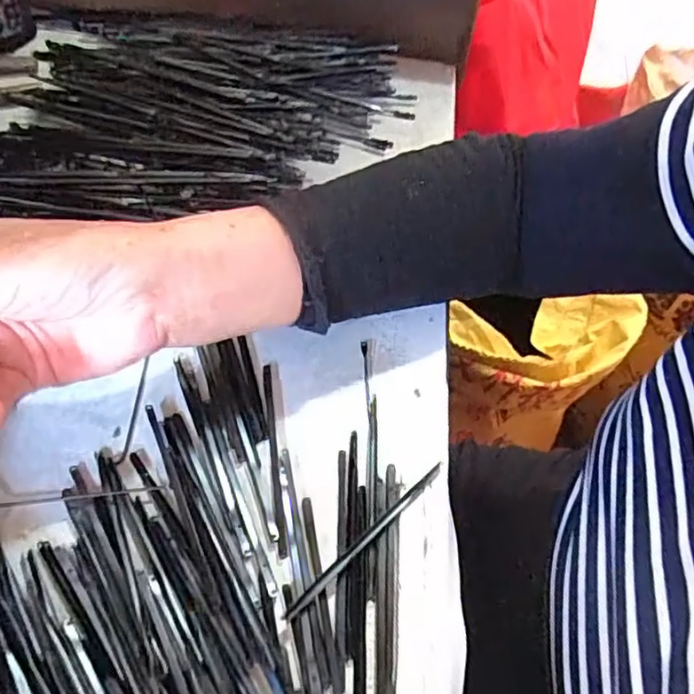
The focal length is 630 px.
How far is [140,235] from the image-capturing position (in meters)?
0.25

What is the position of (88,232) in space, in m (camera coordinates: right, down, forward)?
(-0.099, -0.044, 0.243)

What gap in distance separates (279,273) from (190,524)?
0.375 ft

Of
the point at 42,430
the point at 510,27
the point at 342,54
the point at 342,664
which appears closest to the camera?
the point at 342,664

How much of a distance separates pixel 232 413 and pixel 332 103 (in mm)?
280

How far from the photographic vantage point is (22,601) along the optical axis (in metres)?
0.24

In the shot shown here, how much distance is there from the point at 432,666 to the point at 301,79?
0.42 meters

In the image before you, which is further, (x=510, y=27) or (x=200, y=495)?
(x=510, y=27)

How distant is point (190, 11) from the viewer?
552mm

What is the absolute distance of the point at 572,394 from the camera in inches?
26.51

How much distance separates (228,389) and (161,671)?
0.13 m

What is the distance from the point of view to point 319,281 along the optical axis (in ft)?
0.95

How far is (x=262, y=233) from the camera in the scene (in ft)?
0.91

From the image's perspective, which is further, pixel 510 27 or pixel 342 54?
pixel 510 27

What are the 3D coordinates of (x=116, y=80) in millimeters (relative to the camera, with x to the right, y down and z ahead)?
(-171, -198, 472)

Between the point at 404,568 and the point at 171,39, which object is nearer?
the point at 404,568

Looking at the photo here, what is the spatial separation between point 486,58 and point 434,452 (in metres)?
0.60

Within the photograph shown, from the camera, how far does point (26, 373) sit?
26.1 centimetres

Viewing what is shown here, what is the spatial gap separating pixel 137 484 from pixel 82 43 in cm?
41.6

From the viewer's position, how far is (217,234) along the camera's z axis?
0.27 m

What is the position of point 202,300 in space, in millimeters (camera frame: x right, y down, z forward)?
(-61, -20, 270)

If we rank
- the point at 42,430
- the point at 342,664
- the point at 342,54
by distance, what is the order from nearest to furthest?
the point at 342,664, the point at 42,430, the point at 342,54

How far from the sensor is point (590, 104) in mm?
1133
